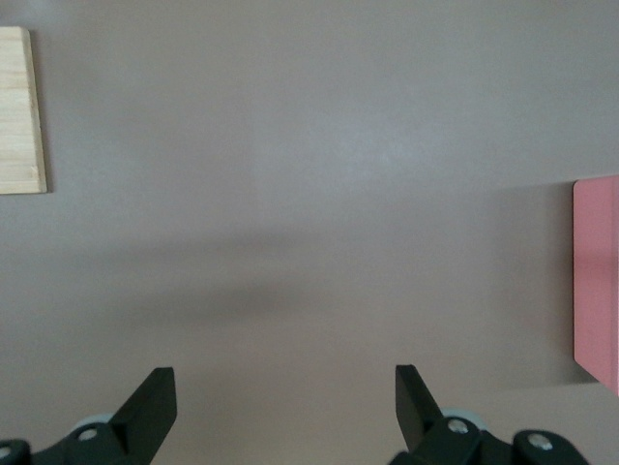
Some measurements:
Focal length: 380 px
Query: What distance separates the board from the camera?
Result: Roughly 55.0 cm.
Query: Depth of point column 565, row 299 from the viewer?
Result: Roughly 60.2 cm.
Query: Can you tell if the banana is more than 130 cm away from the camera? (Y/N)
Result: Banana not visible.
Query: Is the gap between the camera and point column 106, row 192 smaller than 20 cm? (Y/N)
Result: N.
